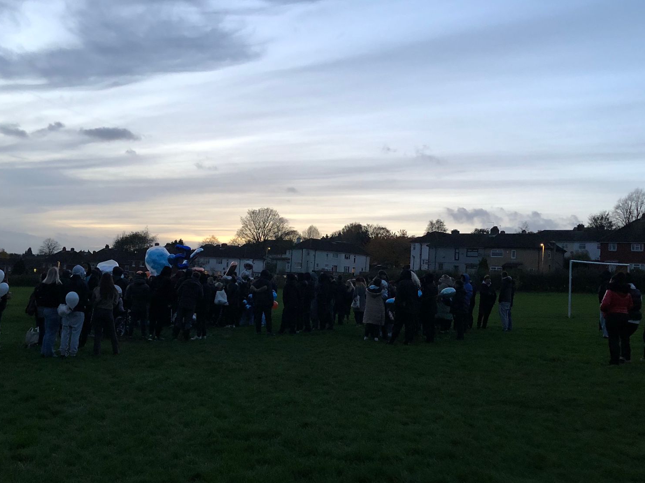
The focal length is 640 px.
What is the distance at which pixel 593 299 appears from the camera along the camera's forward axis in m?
37.5

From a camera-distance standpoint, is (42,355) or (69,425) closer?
(69,425)

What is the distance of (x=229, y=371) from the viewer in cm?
1095

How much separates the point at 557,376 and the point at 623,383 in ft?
3.46

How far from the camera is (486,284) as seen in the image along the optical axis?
18.5 metres

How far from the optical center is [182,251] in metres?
19.3

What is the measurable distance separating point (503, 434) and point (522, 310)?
885 inches

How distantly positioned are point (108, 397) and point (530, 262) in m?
71.7

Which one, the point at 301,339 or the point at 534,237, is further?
the point at 534,237

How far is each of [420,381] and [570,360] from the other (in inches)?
170

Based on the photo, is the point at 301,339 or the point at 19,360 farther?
the point at 301,339

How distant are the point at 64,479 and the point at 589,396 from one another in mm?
7363

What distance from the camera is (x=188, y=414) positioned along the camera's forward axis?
25.5 ft

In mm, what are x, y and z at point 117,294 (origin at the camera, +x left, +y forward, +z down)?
(4170, 12815, 1078)

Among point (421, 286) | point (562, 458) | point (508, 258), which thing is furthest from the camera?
point (508, 258)

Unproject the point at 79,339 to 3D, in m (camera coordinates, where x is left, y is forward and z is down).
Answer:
(4.88, 12.62, 1.98)

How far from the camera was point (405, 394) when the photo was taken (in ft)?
30.7

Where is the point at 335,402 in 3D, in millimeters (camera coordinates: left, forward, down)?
(-168, 8651, 2191)

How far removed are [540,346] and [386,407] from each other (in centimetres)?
811

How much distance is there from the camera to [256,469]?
19.1 ft

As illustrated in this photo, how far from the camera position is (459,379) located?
10.7 metres

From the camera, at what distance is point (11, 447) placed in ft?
21.1

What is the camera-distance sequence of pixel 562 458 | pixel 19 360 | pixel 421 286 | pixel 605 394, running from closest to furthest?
1. pixel 562 458
2. pixel 605 394
3. pixel 19 360
4. pixel 421 286
